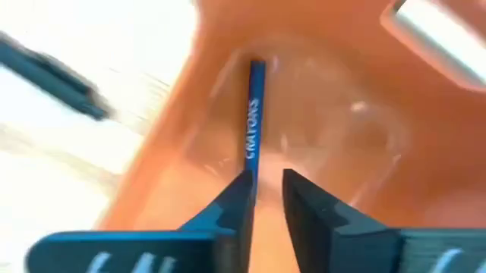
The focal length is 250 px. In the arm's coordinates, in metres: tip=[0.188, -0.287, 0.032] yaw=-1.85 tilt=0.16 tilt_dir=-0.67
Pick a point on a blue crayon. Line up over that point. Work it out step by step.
Blue crayon: pixel (254, 114)
Where the gripper would land: (261, 154)
Gap right in the picture ≈ -0.005 m
Gap up in the picture ≈ 0.026 m
Picture right, in the arm's axes = (cos(yaw), sin(yaw)) = (cos(-1.85), sin(-1.85)) = (-0.276, -0.961)
Picture up, in the arm's axes = (-sin(yaw), cos(yaw)) = (0.961, -0.276)
Move = gap right * picture right + gap up * picture up = -0.005 * (-0.276, -0.961) + 0.026 * (0.961, -0.276) = (0.026, -0.002) m
Target = tip + move = (0.188, -0.287) + (0.026, -0.002) = (0.214, -0.289) m
Distance to move = sqrt(0.026^2 + (-0.002)^2) = 0.026 m
Lined up to begin with (within 0.02 m)? 0.026 >= 0.02, so no
